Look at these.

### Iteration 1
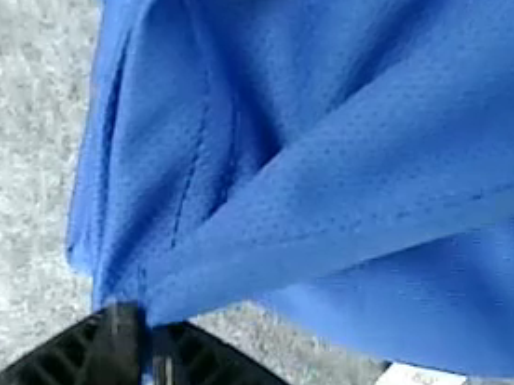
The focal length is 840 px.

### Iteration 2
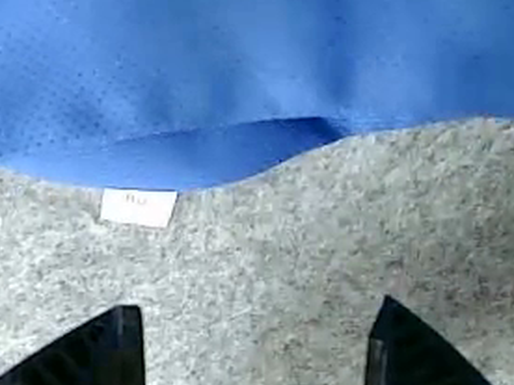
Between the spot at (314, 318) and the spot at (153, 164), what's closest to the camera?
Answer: the spot at (153, 164)
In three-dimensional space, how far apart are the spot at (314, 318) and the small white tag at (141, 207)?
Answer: roughly 4.6 cm
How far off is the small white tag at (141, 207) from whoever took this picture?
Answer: roughly 16.2 cm

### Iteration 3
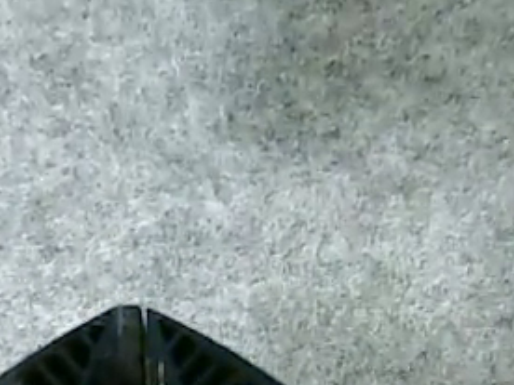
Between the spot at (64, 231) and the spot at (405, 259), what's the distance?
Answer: roughly 6.7 cm
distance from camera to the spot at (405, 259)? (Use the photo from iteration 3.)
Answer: roughly 16.8 cm

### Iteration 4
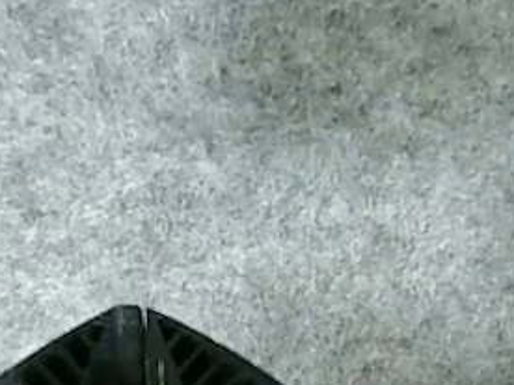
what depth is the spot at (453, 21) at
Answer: roughly 14.7 cm

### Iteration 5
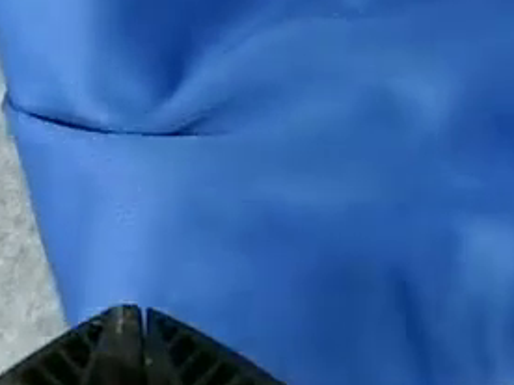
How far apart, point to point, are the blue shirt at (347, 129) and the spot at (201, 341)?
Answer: roughly 8.1 cm
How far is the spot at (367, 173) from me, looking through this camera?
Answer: roughly 18.7 cm
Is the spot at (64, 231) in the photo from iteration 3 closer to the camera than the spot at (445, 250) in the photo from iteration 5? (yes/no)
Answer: yes
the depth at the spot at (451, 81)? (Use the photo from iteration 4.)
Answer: roughly 15.0 cm
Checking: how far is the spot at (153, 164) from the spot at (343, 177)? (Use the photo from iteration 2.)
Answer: roughly 3.6 cm
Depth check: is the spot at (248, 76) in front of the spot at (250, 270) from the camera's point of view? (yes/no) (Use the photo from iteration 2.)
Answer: yes
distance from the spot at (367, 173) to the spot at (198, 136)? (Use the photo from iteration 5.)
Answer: roughly 3.8 cm
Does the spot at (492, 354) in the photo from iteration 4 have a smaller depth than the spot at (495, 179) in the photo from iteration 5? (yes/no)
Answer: yes
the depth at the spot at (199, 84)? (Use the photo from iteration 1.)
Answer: roughly 14.0 cm
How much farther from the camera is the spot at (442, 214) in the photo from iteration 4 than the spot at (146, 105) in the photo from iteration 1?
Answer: 2.1 cm
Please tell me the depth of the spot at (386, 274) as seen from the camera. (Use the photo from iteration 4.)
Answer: roughly 16.2 cm
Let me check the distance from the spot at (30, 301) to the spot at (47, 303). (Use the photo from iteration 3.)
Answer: roughly 0.3 cm
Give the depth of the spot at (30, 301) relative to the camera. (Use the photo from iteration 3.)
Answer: roughly 16.9 cm
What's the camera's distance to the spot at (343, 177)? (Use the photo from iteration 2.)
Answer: roughly 16.2 cm
